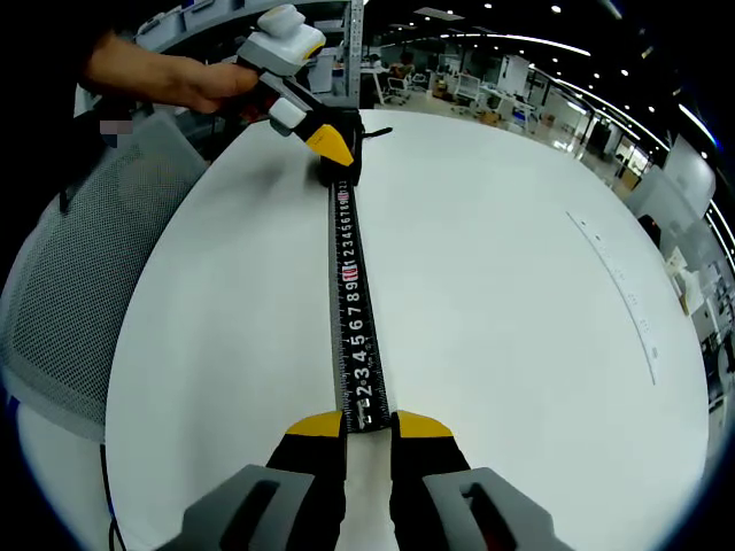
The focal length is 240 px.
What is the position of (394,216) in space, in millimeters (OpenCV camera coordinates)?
(23, -74, 225)

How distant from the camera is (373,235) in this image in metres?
0.208

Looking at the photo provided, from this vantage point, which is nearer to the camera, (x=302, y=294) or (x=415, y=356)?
(x=415, y=356)

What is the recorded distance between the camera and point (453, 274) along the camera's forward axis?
0.189 metres

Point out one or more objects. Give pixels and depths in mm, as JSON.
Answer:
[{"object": "extended tape blade", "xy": [353, 310], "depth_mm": 152}]

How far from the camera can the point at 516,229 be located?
235 millimetres

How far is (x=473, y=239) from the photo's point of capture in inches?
8.52

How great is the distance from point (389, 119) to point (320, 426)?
1.842 feet

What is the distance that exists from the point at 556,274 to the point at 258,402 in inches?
11.28

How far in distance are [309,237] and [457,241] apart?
134 millimetres

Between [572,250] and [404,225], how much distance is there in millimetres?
227

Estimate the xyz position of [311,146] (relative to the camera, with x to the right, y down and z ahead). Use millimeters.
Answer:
(-55, -136, 192)

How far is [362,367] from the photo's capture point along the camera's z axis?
0.125 metres

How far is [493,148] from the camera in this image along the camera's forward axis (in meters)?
0.398

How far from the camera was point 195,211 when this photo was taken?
22.9 cm

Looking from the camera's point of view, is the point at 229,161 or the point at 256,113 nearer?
the point at 256,113

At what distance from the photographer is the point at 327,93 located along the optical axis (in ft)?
2.871

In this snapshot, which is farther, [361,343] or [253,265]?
[253,265]
